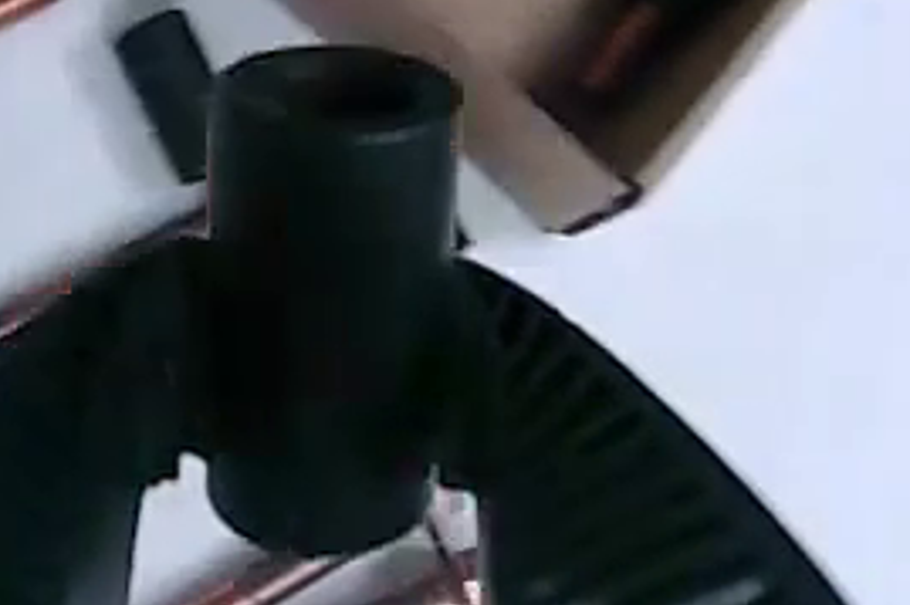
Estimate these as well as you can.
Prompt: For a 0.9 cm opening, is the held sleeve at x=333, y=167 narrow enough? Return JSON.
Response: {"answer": false}

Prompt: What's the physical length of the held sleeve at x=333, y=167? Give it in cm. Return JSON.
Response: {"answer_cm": 4.5}

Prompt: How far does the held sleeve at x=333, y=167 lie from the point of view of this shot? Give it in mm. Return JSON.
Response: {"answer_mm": 119}

